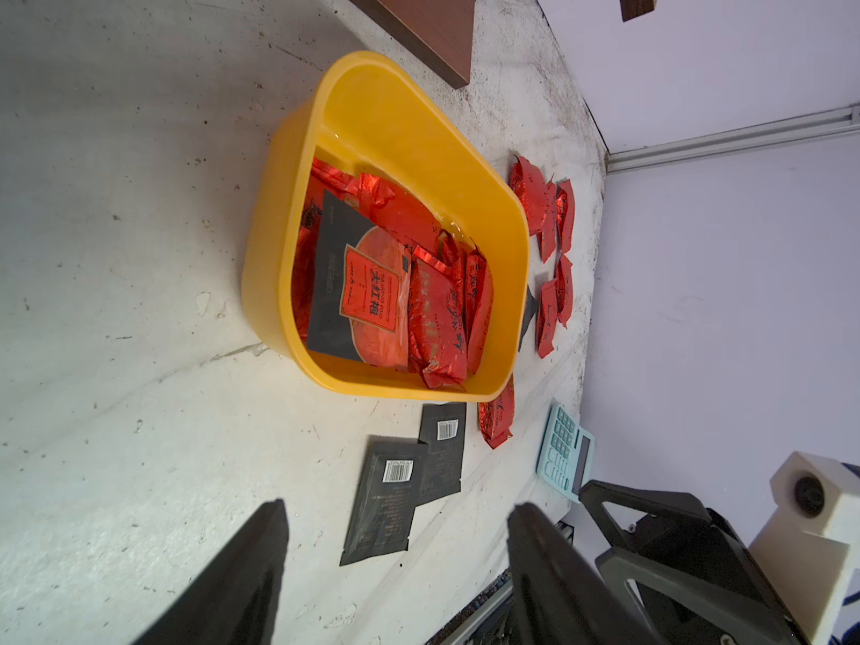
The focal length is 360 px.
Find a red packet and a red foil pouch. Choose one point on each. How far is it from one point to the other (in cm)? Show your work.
Red packet: pixel (549, 301), depth ≈ 53.9 cm
Red foil pouch: pixel (435, 314), depth ≈ 25.8 cm
Gap in the image plane ≈ 19.6 cm
Depth gap = 53.9 - 25.8 = 28.1 cm
Distance = √(gap in the image plane² + depth gap²) = √(19.6² + 28.1²) = 34.3 cm
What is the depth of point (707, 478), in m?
0.637
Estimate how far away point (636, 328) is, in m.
0.730
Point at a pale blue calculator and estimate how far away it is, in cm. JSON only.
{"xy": [567, 449], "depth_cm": 62.5}
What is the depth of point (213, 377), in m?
0.195
